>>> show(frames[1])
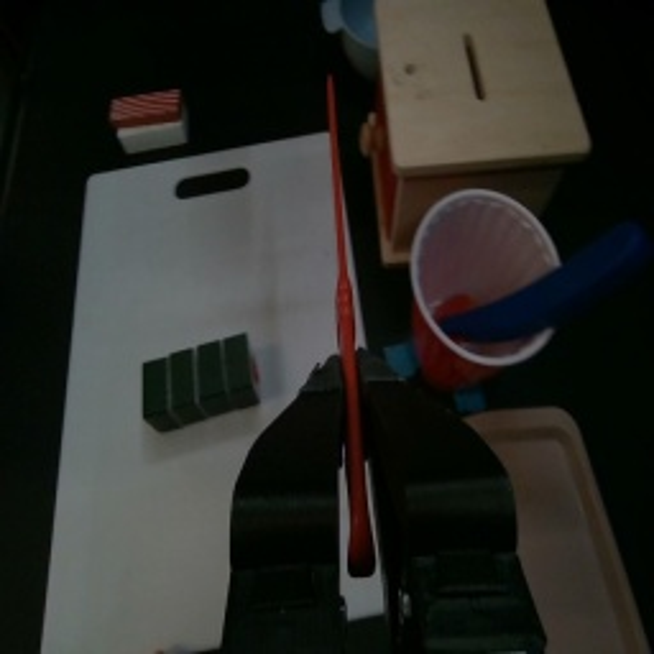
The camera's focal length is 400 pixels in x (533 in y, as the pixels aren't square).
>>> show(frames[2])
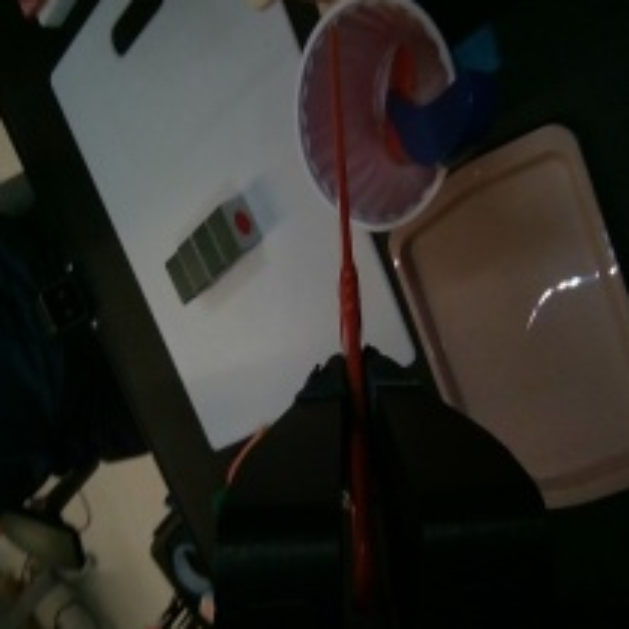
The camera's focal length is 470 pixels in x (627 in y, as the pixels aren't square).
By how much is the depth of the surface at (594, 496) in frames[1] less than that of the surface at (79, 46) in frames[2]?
18 centimeters
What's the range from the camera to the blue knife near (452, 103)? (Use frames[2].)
roughly 22 centimeters
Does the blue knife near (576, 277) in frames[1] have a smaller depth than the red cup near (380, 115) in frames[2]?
yes
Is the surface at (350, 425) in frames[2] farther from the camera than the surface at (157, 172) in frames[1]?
no
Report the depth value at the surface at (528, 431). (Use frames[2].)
roughly 39 centimeters
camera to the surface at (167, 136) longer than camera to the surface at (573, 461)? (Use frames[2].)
yes
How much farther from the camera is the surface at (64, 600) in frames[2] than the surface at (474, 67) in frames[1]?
188 centimeters
